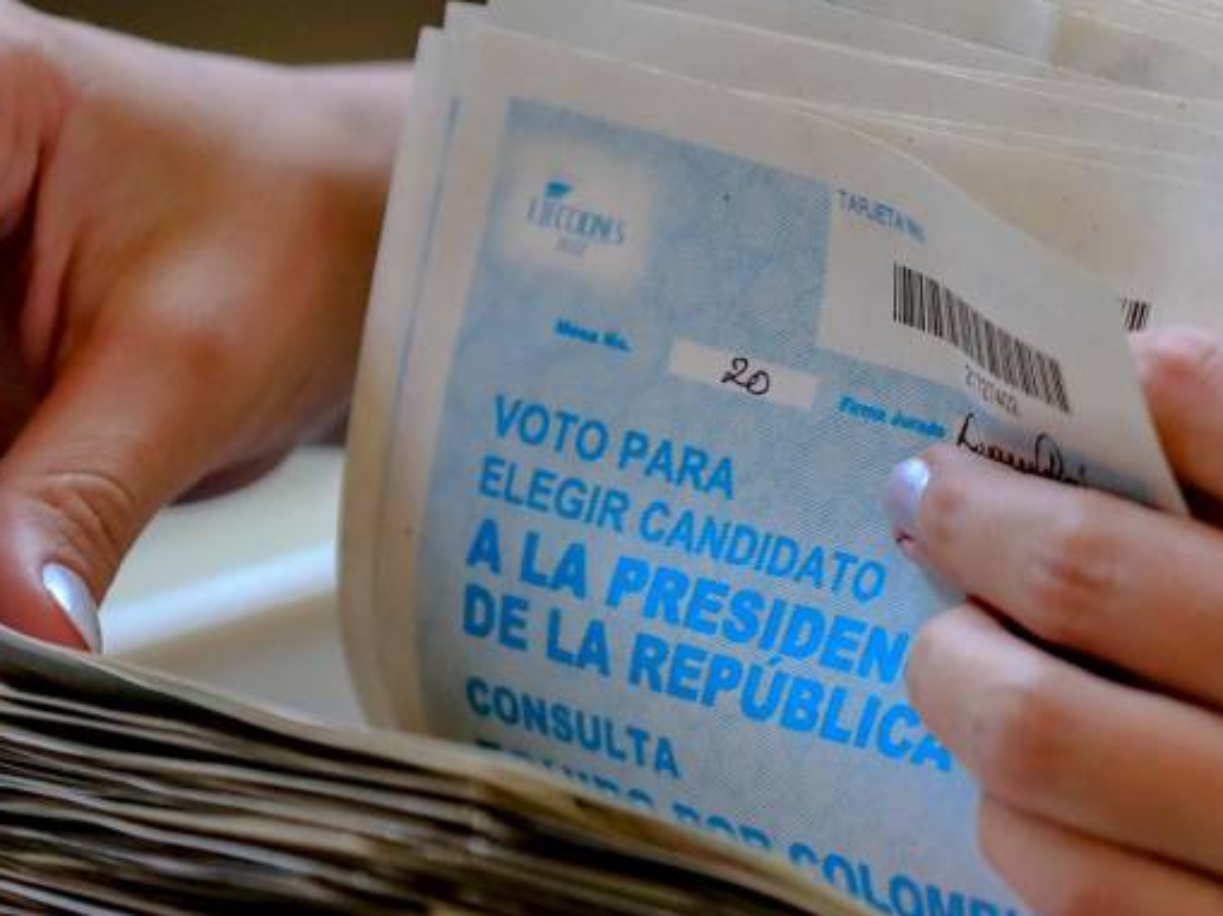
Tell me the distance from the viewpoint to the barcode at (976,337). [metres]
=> 0.372
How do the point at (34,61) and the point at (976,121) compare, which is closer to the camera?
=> point at (976,121)
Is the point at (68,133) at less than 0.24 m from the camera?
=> nope
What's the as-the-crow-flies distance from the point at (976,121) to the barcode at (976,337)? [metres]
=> 0.040
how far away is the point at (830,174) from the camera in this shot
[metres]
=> 0.389
